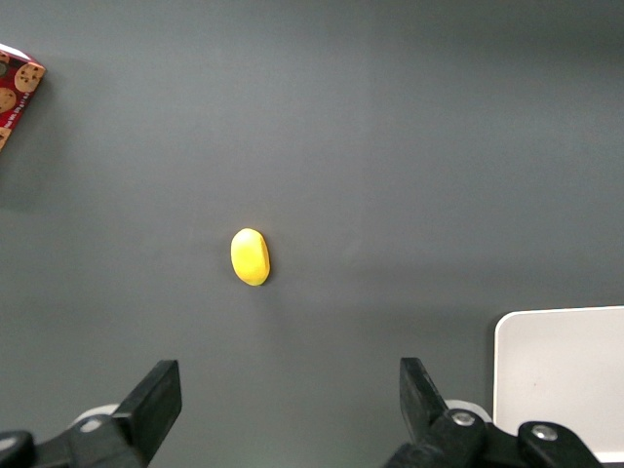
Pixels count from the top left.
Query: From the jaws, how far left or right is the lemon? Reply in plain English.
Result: The TCP must translate sideways to align with the lemon, by 0.075 meters to the left.
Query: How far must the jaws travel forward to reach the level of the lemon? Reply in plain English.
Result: Measured along the approach axis, the fingertips are short of the lemon by 0.365 meters.
